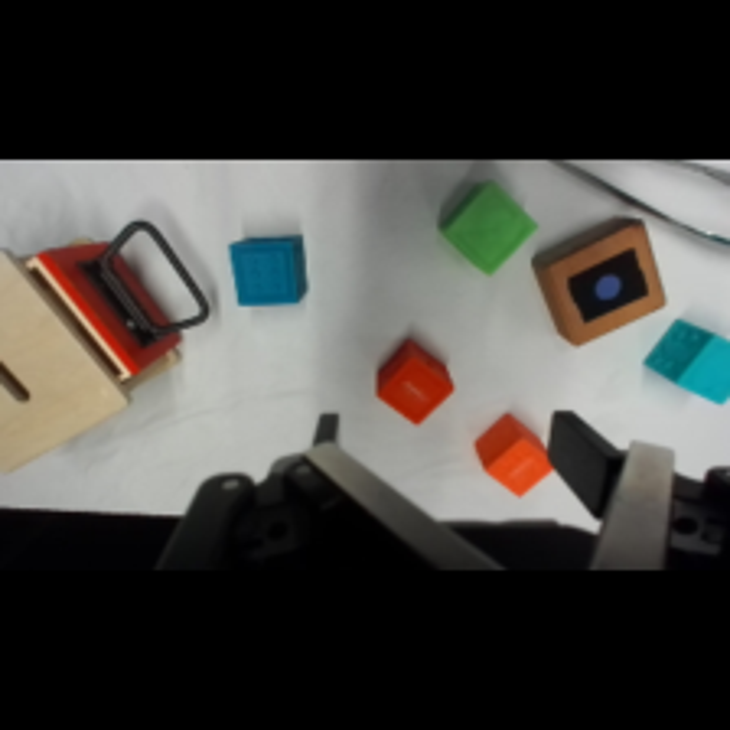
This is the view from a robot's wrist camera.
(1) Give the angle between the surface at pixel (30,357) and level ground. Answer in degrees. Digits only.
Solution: 3
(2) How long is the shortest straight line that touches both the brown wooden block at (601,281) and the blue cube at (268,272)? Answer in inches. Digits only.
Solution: 8.4
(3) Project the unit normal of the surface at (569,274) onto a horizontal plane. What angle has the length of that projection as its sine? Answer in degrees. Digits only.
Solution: 5
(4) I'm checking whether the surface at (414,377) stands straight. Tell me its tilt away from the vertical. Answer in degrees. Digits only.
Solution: 89
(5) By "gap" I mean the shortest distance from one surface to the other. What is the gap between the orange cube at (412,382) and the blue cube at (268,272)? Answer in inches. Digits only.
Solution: 4.2
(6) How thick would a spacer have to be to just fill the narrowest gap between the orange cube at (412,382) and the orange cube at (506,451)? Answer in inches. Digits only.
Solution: 3.2
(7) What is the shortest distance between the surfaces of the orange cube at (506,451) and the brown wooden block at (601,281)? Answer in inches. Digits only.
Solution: 3.9
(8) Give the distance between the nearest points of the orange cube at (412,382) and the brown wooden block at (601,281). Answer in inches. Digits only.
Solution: 4.3
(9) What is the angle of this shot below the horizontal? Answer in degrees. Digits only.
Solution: 69
